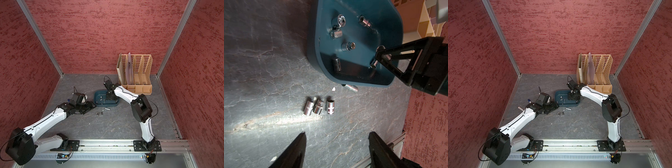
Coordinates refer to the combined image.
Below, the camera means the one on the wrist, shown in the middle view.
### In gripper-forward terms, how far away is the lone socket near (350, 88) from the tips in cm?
Approximately 13.8 centimetres.

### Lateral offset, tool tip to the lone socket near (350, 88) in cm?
Best guess: 3.3 centimetres right.

